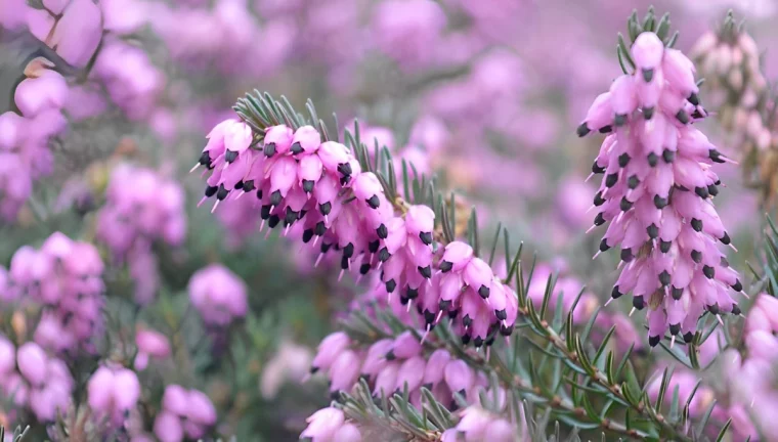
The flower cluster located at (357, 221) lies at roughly 18.8 centimeters from the camera.
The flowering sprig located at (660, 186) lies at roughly 16.9 centimeters from the camera.
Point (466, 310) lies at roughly 18.7 centimeters from the camera.
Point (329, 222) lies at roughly 18.3 centimeters from the camera.
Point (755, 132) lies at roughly 24.1 centimeters from the camera.
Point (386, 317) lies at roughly 21.5 centimeters from the camera.
